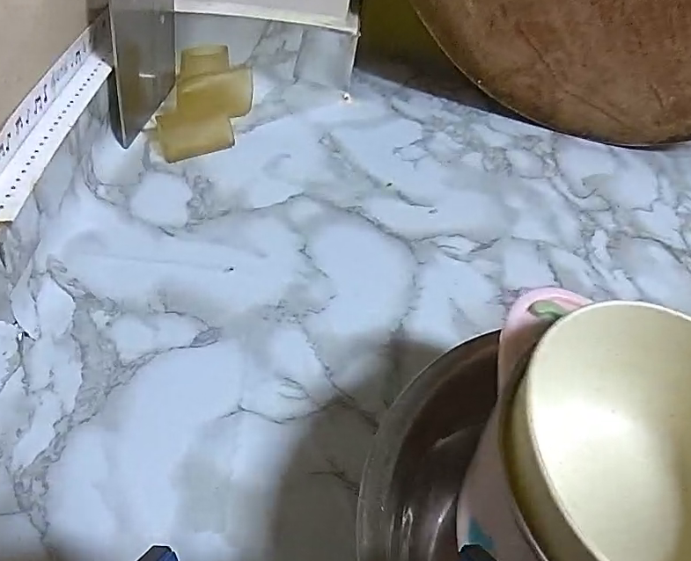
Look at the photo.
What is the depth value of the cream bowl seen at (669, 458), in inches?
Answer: 7.6 in
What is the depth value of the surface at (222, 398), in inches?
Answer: 10.6 in
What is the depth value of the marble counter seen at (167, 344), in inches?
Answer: 11.2 in
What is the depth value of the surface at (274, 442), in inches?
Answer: 10.2 in
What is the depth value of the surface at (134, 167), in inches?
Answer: 14.8 in
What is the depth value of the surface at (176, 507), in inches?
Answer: 9.1 in
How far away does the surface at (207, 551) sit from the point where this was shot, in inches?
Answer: 8.7 in
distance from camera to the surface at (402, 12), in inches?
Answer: 18.5 in
